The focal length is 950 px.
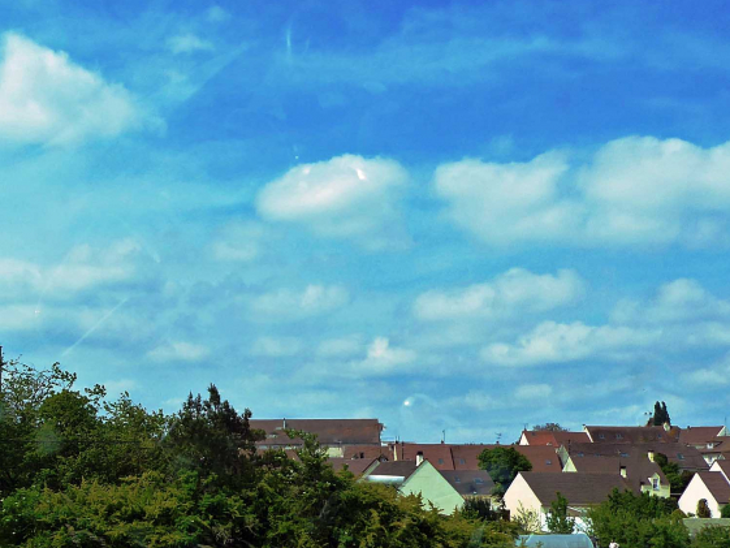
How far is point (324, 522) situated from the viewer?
26.4m

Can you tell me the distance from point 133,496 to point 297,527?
4459mm

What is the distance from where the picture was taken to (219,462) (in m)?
27.2

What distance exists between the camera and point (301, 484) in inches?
1065

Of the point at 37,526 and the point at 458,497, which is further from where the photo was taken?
the point at 458,497

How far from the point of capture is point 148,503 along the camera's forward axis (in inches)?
982

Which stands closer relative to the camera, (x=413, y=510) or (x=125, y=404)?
(x=413, y=510)

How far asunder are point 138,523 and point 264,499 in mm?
3804

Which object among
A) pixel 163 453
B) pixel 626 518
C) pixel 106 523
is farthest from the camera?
pixel 626 518

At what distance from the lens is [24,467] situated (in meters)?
34.9

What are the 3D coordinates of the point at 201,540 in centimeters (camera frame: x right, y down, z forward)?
(-429, 698, 2481)

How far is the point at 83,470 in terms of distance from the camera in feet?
116

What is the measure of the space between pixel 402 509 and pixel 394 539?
39.6 inches

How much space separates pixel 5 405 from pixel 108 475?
22.7 ft

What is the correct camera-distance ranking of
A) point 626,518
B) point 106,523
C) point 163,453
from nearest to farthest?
point 106,523 < point 163,453 < point 626,518

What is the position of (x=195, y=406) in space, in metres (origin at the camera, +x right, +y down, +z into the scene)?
(-5.24, 4.12, 29.41)

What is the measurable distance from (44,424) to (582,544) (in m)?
23.0

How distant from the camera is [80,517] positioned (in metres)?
24.3

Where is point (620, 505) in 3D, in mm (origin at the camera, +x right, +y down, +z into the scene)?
(14983, 13611, 55311)

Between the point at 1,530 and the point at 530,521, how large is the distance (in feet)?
117

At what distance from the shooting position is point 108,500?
980 inches

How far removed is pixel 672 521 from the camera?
42.8m

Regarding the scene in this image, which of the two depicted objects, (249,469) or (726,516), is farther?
(726,516)
